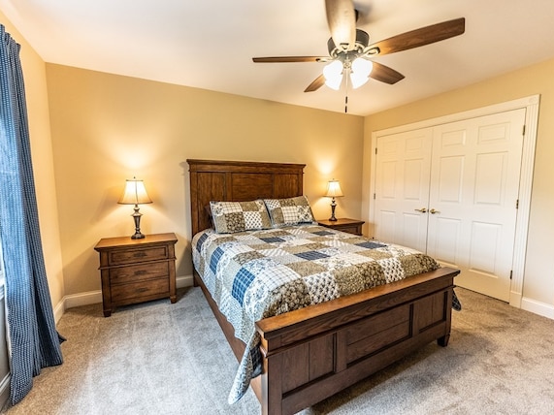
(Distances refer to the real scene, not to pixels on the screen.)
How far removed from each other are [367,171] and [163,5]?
366 cm

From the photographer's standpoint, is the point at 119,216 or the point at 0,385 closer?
the point at 0,385

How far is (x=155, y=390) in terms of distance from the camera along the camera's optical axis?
64.2 inches

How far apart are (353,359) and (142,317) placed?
202cm

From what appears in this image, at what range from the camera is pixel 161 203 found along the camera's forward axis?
10.1 feet

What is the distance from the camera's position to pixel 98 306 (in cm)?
274

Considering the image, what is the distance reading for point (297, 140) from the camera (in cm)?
389

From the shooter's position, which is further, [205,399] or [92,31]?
[92,31]

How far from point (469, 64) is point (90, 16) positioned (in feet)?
10.8

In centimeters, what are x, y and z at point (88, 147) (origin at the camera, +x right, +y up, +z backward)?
(-200, 64, -274)

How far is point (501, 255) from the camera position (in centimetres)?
280

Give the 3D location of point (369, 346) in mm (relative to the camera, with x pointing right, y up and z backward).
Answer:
(585, -884, -1617)

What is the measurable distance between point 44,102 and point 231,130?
6.12 feet

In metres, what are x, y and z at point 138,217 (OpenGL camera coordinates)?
(-1.51, -0.11, -2.79)

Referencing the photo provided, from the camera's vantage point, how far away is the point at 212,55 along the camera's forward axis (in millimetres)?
2395

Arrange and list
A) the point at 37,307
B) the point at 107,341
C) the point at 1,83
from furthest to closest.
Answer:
the point at 107,341 > the point at 37,307 > the point at 1,83

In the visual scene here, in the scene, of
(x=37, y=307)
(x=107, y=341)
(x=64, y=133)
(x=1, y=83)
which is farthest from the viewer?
(x=64, y=133)

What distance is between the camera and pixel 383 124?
411 centimetres

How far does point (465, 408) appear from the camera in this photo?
147 cm

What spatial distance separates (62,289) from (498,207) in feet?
15.6

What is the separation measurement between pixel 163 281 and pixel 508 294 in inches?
146

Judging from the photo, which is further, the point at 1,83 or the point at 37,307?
the point at 37,307

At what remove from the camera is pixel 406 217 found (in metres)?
3.83
